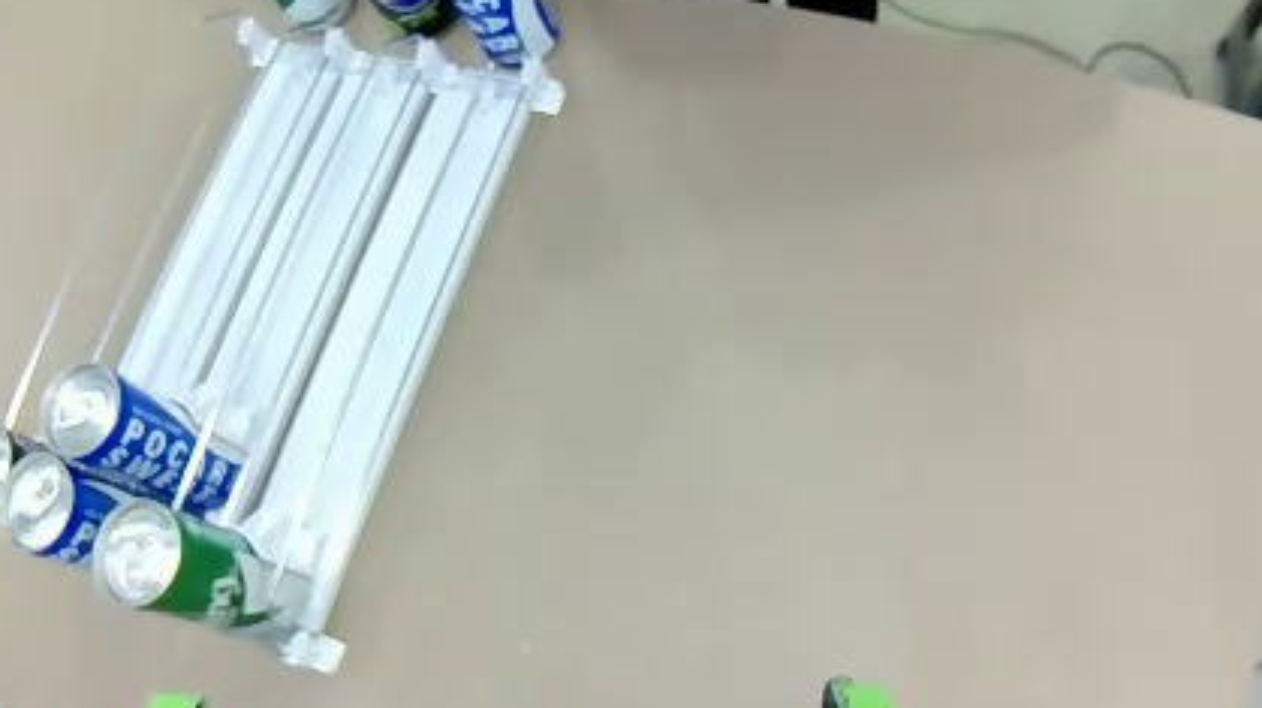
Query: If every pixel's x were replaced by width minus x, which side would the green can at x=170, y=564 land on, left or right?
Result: Right.
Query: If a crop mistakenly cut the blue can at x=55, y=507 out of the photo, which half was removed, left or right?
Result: Left.
